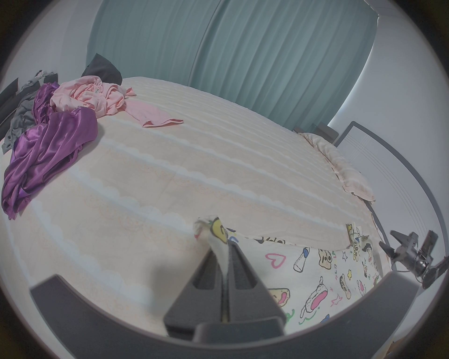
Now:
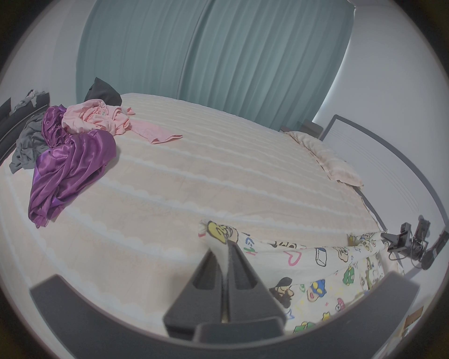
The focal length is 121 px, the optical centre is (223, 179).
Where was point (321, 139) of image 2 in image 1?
[336, 145]
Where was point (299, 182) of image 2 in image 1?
[317, 193]
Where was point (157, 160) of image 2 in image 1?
[143, 147]
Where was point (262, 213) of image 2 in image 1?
[276, 236]
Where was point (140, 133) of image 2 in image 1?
[133, 114]
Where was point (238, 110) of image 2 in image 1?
[251, 104]
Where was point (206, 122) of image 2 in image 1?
[215, 110]
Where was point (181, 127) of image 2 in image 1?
[184, 112]
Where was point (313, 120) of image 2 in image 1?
[329, 125]
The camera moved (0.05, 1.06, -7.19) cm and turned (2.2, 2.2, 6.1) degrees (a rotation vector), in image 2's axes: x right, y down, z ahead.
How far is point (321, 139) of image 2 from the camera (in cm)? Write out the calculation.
In image 1: (336, 145)
Lens distortion: too large to triangulate
Depth by eye ≈ 105.7 cm
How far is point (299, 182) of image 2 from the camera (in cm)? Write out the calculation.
In image 1: (317, 193)
Lens distortion: too large to triangulate
Depth by eye ≈ 36.9 cm
